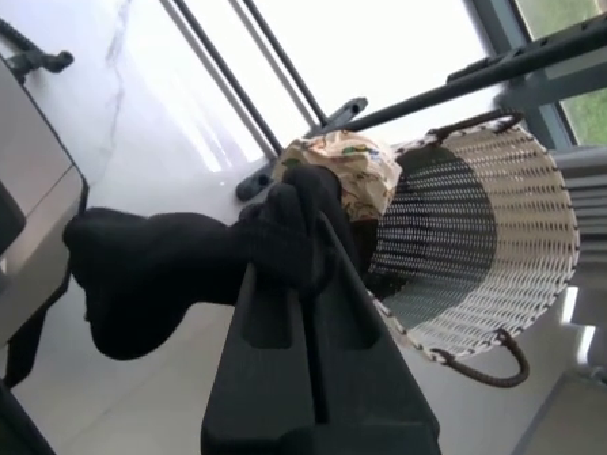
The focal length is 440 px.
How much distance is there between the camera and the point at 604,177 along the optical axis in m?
1.150

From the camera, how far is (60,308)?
0.784 metres

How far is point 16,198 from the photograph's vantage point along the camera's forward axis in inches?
21.23

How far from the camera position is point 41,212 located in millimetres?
556

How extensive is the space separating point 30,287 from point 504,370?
1305 mm

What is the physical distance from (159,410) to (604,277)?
1227mm

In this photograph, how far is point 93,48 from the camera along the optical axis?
80.5cm

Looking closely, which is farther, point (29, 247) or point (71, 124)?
point (71, 124)

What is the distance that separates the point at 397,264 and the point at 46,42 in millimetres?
860

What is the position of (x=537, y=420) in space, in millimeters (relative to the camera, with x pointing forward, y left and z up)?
(1440, -716, -597)

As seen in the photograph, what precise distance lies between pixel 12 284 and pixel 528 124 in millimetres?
1420

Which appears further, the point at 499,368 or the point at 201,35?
the point at 499,368

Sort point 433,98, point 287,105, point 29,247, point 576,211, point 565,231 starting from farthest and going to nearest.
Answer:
point 576,211 → point 287,105 → point 565,231 → point 433,98 → point 29,247

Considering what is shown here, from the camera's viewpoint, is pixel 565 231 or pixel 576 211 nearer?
pixel 565 231

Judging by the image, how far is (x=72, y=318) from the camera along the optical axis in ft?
2.611

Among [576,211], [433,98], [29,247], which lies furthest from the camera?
[576,211]

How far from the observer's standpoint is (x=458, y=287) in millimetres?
903

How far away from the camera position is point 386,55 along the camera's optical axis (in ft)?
3.813

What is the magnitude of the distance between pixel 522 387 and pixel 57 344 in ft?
4.324

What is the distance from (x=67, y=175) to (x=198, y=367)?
518mm

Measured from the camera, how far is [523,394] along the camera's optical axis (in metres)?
1.419

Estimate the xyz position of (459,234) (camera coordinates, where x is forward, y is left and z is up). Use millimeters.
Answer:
(969, -325, -15)

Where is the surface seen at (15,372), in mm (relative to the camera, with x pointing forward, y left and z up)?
(556, 390, -198)
